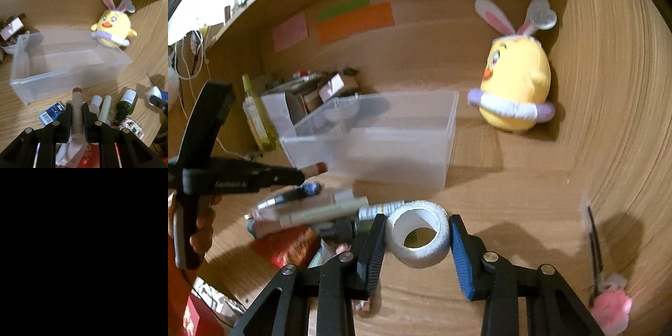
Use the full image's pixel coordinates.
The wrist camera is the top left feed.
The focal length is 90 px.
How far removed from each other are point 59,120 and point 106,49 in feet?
0.853

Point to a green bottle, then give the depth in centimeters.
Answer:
(126, 104), 16.2 centimeters

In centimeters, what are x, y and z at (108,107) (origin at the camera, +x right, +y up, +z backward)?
(4.7, -4.6, -16.4)

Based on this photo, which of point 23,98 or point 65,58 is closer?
point 23,98

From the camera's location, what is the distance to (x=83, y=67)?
0.458 ft

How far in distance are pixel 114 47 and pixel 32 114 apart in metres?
0.266

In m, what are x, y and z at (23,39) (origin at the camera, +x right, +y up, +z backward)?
(-0.153, 0.115, -0.173)

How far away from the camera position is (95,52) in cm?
31.7

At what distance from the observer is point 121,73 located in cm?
28.2

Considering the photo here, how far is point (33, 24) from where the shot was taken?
0.774 feet

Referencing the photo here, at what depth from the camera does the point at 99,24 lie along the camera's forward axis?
320 mm

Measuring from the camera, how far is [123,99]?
173mm

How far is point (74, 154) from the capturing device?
97mm

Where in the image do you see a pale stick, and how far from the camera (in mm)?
(104,107), 164 mm

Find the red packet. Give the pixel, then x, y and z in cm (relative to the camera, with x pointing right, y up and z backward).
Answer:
[89,157], at (1.2, -12.0, -11.1)

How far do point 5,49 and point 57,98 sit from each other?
0.215 meters

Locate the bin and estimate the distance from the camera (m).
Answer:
(69, 75), 0.139 m

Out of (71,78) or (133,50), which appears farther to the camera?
(133,50)

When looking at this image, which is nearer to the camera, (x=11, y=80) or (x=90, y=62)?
(x=11, y=80)

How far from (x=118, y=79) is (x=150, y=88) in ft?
0.521

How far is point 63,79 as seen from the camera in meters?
0.141

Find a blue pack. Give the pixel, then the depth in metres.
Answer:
[52,113], 0.150 metres

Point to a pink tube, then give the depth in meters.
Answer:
(77,106), 0.113 meters
